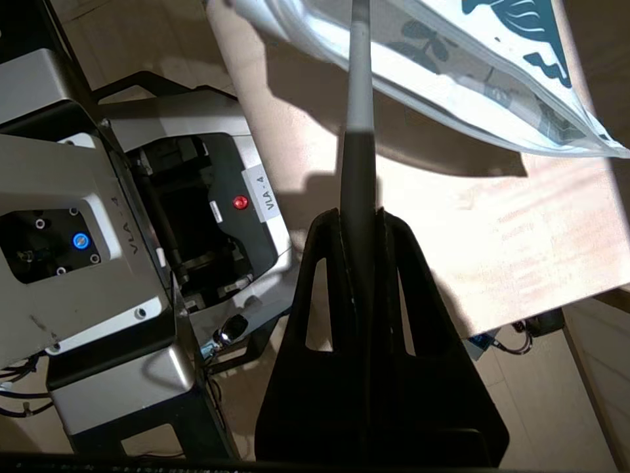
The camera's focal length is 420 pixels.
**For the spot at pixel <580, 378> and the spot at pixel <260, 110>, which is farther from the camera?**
The spot at pixel <580, 378>.

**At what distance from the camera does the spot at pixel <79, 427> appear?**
45.5cm.

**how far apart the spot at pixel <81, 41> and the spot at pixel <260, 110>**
110.0cm.

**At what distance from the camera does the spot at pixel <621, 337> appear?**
82.3cm.

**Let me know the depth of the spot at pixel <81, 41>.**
112.0cm.

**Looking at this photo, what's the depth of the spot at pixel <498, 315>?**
28.6cm.

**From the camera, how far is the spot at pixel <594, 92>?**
26.5cm.

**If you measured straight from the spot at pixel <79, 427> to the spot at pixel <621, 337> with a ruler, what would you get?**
93.7cm.

